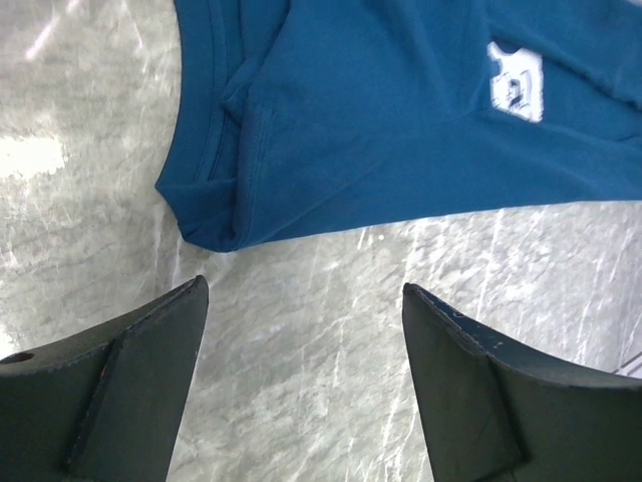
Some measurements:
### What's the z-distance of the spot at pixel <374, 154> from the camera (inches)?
10.6 in

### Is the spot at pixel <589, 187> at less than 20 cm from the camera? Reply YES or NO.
NO

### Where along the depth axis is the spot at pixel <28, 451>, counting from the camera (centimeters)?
6.3 cm

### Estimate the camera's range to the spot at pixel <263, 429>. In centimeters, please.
25.9 cm

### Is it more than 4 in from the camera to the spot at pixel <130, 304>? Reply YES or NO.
YES

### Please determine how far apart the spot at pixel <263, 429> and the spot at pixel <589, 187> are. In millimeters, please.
419 mm

